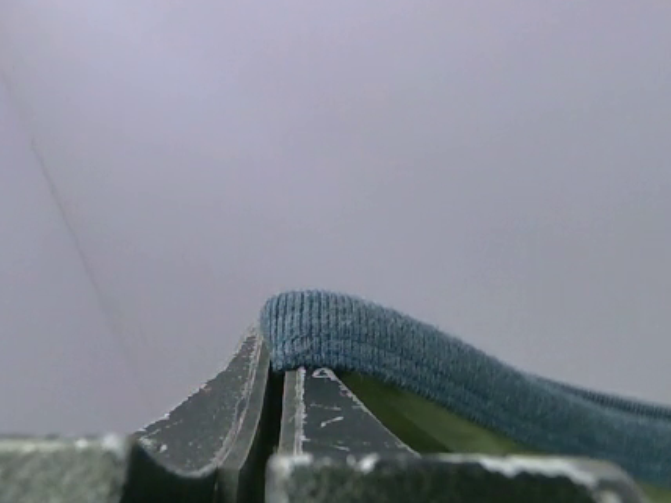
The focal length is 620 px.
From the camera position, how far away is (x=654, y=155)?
658 mm

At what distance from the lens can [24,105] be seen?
61.3 cm

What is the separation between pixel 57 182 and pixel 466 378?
62.5 centimetres

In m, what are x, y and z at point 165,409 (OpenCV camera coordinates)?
(-0.222, 0.207, 0.788)

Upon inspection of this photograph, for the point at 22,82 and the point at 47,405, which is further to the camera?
the point at 22,82

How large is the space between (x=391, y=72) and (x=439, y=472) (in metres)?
0.612

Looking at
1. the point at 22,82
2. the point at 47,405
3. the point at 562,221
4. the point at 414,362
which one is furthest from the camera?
the point at 562,221

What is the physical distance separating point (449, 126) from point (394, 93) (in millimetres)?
67

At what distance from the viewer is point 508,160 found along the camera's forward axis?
0.656 metres

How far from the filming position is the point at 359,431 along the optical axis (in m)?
0.082

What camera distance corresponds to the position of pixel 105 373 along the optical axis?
66.9cm

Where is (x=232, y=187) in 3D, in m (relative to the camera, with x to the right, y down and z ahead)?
(-0.111, -0.069, 0.657)

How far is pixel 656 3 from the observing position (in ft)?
1.947

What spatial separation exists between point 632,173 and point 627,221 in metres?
0.057

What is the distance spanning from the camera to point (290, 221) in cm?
67.7

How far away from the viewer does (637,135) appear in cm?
64.8

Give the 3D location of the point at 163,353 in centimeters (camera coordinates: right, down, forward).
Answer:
(-21.1, 12.5, 74.4)

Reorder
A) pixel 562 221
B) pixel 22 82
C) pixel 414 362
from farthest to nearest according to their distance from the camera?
pixel 562 221 → pixel 22 82 → pixel 414 362

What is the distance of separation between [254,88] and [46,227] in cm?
25.9

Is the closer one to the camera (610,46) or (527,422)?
(527,422)

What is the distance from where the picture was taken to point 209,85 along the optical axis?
0.610 metres

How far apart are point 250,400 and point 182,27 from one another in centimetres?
56.3
